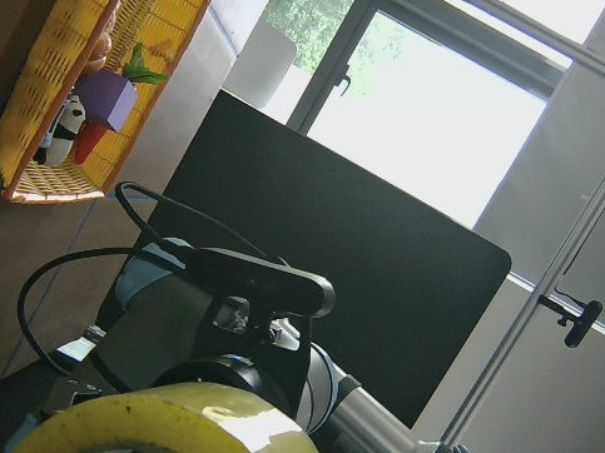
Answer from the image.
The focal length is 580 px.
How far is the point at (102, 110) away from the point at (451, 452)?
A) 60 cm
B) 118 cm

A

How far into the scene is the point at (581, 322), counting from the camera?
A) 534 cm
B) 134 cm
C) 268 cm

B

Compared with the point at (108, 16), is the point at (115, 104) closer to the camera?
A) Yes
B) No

B

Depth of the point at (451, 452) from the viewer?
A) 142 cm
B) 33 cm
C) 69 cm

C

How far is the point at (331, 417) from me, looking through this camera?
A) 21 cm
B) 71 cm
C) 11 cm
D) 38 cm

B

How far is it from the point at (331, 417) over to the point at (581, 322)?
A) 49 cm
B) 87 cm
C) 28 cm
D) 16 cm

B

